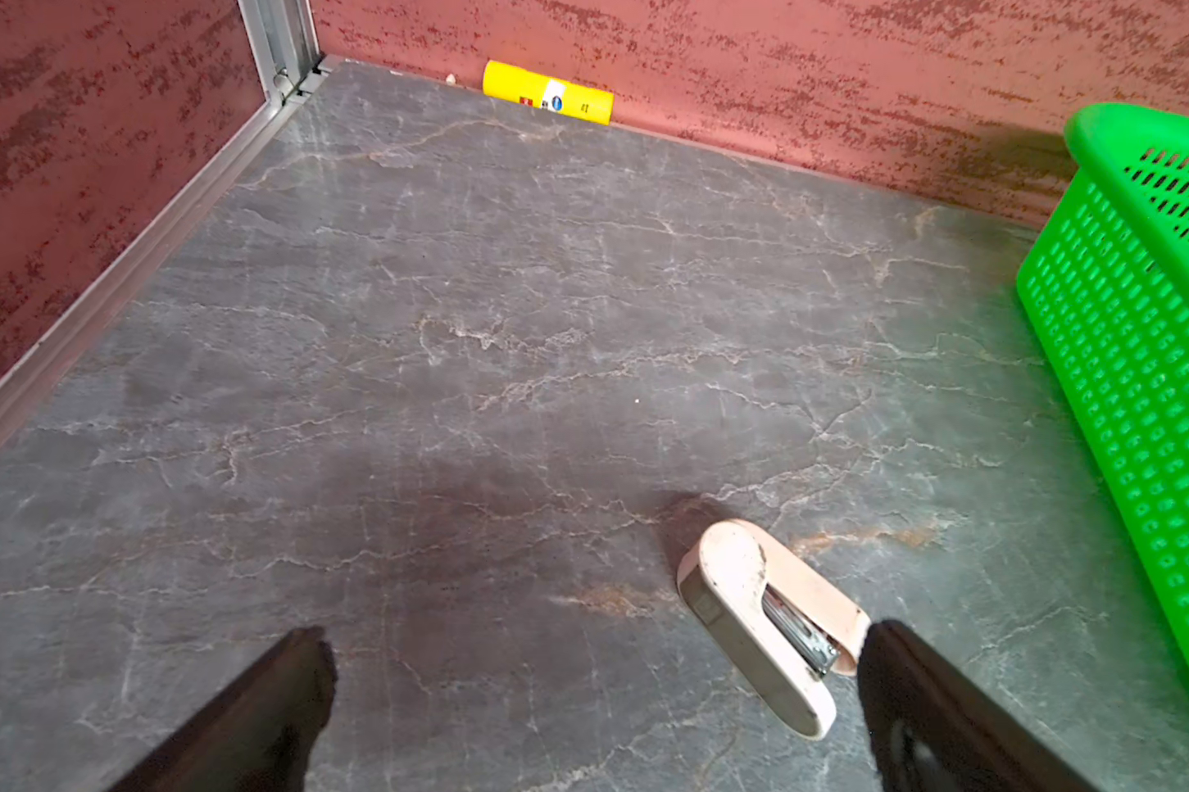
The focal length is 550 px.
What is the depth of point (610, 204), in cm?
35.1
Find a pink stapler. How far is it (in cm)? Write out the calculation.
Position in the image: (761, 622)
Opposite edges: (736, 666), (815, 570)
Span in the image = √((815 − 736)² + (666 − 570)²) = 124 px
Physical span ≈ 4.2 cm
Distance from the camera = focal length × physical span / span in the image = 550 × 4.2 / 124 = 18.6 cm
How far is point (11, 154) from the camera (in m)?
0.254
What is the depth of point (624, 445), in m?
0.250
